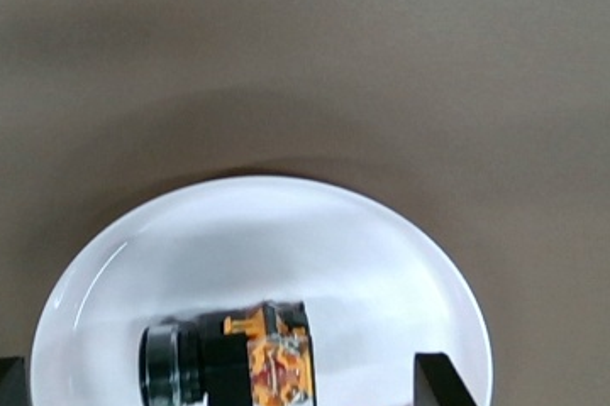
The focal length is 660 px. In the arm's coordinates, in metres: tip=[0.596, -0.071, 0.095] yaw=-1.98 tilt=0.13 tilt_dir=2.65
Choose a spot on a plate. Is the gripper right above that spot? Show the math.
Plate: at (275, 235)
Spot straight below the gripper: (235, 214)
Offset right in the picture ~ 0.016 m
Offset up in the picture ~ -0.010 m
Picture right, in the arm's axes = (cos(yaw), sin(yaw)) = (cos(-1.98), sin(-1.98)) = (-0.398, -0.917)
Picture up, in the arm's axes = (-sin(yaw), cos(yaw)) = (0.917, -0.398)
Move = offset right * picture right + offset up * picture up = 0.016 * (-0.398, -0.917) + (-0.010) * (0.917, -0.398) = (-0.016, -0.011) m
Goal = tip + move = (0.596, -0.071) + (-0.016, -0.011) = (0.580, -0.082) m
Length of the move = sqrt((-0.016)**2 + (-0.011)**2) = 0.019 m
Lined up (within 0.02 m)? 0.019 < 0.02, so yes
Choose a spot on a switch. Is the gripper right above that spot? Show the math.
Switch: at (226, 366)
Spot straight below the gripper: (235, 214)
Offset right in the picture ~ -0.004 m
Offset up in the picture ~ -0.051 m
Picture right, in the arm's axes = (cos(yaw), sin(yaw)) = (cos(-1.98), sin(-1.98)) = (-0.398, -0.917)
Picture up, in the arm's axes = (-sin(yaw), cos(yaw)) = (0.917, -0.398)
Move = offset right * picture right + offset up * picture up = -0.004 * (-0.398, -0.917) + (-0.051) * (0.917, -0.398) = (-0.045, 0.024) m
Goal = tip + move = (0.596, -0.071) + (-0.045, 0.024) = (0.551, -0.047) m
Length of the move = sqrt((-0.045)**2 + 0.024**2) = 0.051 m
Lined up (within 0.02 m)? 0.051 >= 0.02, so no
